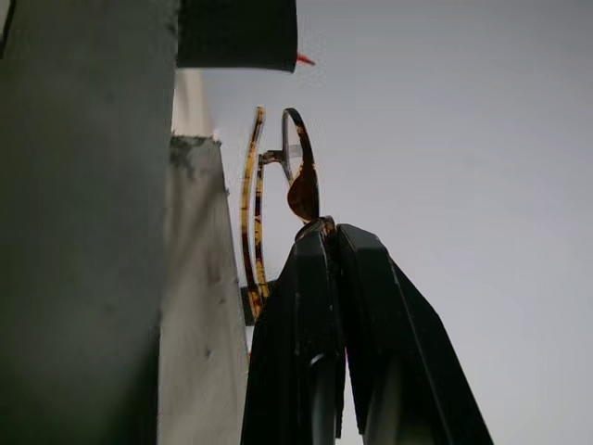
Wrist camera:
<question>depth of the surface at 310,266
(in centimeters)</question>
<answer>Maybe 7.4 centimeters.</answer>
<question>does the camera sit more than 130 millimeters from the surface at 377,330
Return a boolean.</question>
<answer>false</answer>
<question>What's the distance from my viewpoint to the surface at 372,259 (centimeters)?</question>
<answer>The depth is 7.5 centimeters.</answer>
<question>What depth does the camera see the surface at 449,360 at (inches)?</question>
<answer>It's about 2.4 inches away.</answer>
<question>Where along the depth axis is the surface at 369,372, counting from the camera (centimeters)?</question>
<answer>That's 6.2 centimeters.</answer>
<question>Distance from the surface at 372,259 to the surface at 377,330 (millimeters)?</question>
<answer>Just about 17 millimeters.</answer>
